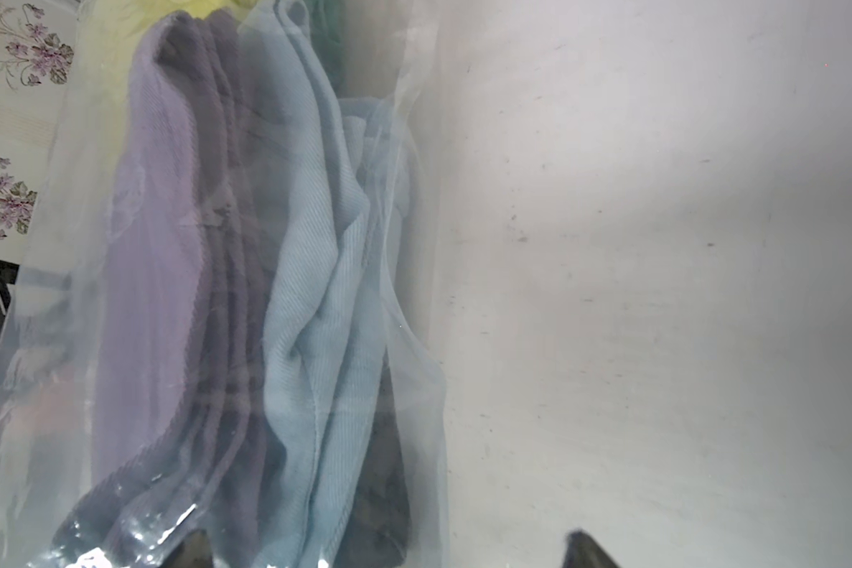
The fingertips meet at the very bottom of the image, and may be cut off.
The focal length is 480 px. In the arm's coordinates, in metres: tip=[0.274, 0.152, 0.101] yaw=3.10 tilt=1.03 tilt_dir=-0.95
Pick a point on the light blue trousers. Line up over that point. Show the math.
Light blue trousers: at (316, 272)
Going straight down, the gripper lands at: (586, 509)
Offset right in the picture ≈ -0.072 m
Offset up in the picture ≈ 0.078 m
Picture right, in the arm's axes = (cos(yaw), sin(yaw)) = (cos(3.10), sin(3.10)) = (-0.999, 0.042)
Picture up, in the arm's axes = (-sin(yaw), cos(yaw)) = (-0.042, -0.999)
Move = offset right × picture right + offset up × picture up = -0.072 × (-0.999, 0.042) + 0.078 × (-0.042, -0.999) = (0.069, -0.081) m
Target = tip + move = (0.274, 0.152) + (0.069, -0.081) = (0.343, 0.071) m
Length of the move = √(0.069² + (-0.081)²) = 0.106 m
Lined up before the move (within 0.02 m)? 0.106 ≥ 0.02, so no
